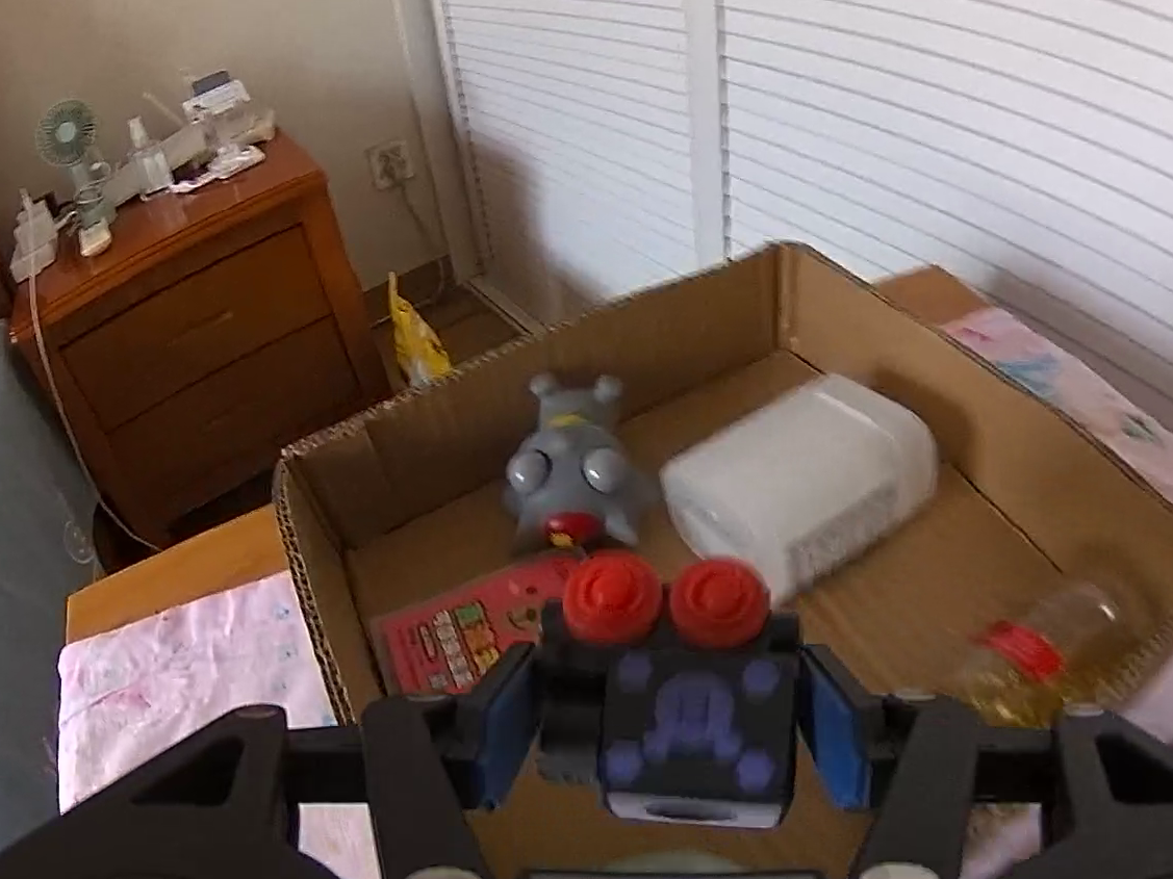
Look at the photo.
In photo terms, if a rope tied to the white plastic container at (826, 469) is pulled rightwards, does the white plastic container at (826, 469) move toward the centre or away from the centre?
Options: away from the centre | toward the centre
=> away from the centre
Which should you avoid if you want the smaller object, the red cap at (717, 601) or the white plastic container at (826, 469)?
Options: the white plastic container | the red cap
=> the white plastic container
Would you be wrong to say the cardboard box at (387, 502) is in neither the centre nor the right of the picture?
Options: no | yes
=> no
